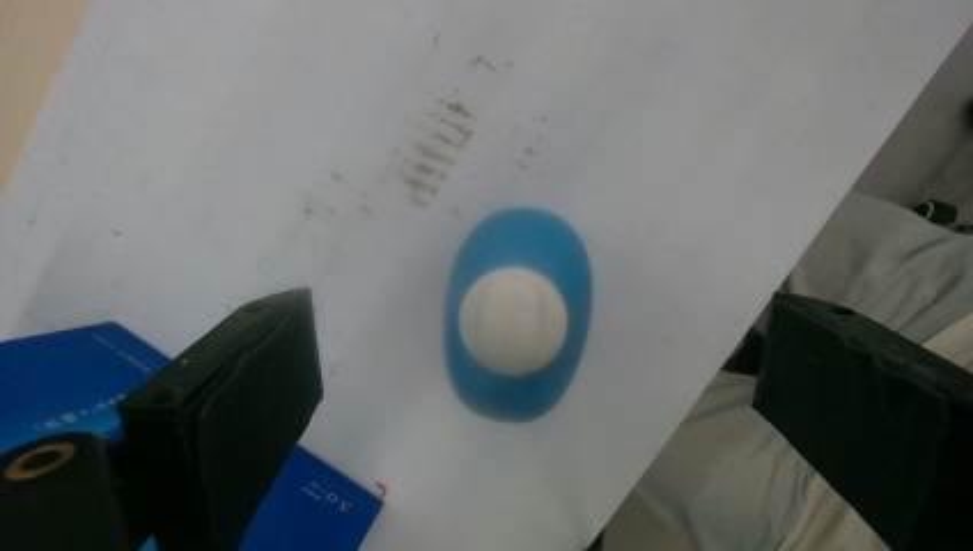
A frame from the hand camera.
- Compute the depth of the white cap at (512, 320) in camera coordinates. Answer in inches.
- Approximately 5.6 inches
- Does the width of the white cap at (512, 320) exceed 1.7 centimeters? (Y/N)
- Y
